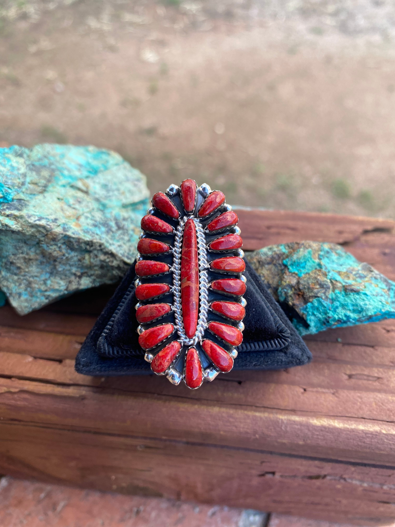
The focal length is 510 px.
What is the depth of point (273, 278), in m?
0.138
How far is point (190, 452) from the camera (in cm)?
13.4
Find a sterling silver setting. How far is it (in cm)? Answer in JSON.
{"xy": [204, 287], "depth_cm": 11.9}
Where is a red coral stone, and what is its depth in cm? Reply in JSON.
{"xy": [189, 278], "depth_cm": 11.8}
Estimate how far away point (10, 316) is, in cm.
14.3
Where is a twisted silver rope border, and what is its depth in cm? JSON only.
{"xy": [202, 282], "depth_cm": 11.9}
